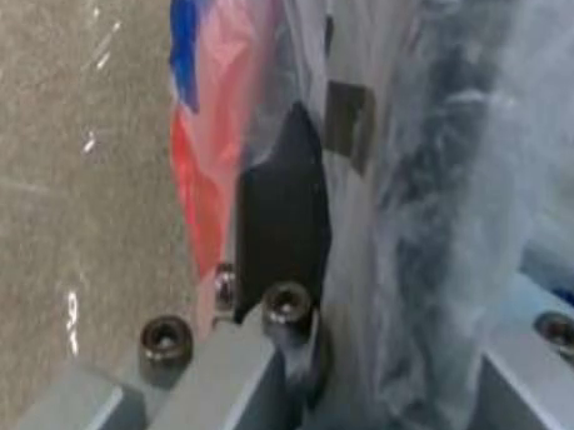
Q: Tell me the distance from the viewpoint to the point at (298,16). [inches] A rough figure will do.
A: 5 in
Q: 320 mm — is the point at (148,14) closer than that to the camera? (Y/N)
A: N
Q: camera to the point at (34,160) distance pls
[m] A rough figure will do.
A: 0.40 m
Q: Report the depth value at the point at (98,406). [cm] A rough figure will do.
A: 8 cm
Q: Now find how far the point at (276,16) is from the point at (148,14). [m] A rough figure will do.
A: 0.32 m
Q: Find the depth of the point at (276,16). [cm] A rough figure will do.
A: 13 cm
